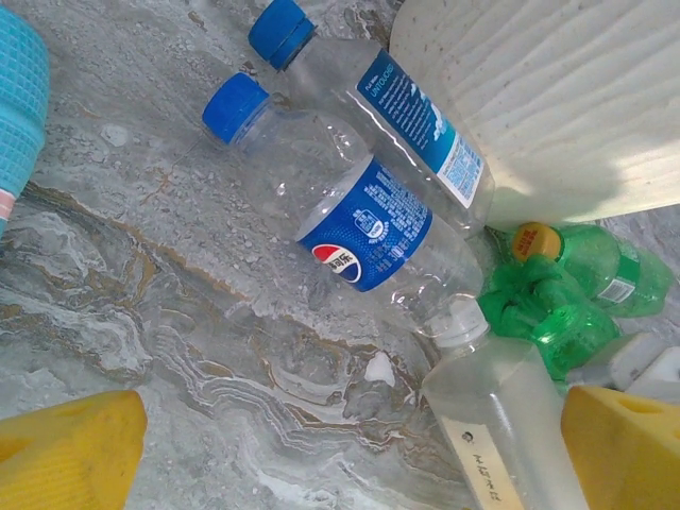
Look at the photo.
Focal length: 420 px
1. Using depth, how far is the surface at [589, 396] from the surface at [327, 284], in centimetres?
~15.9 centimeters
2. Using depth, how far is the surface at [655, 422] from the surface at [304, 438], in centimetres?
~16.4 centimeters
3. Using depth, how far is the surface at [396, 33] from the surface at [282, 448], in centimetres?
~27.3 centimeters
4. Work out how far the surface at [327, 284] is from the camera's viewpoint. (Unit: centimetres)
~23.0 centimeters
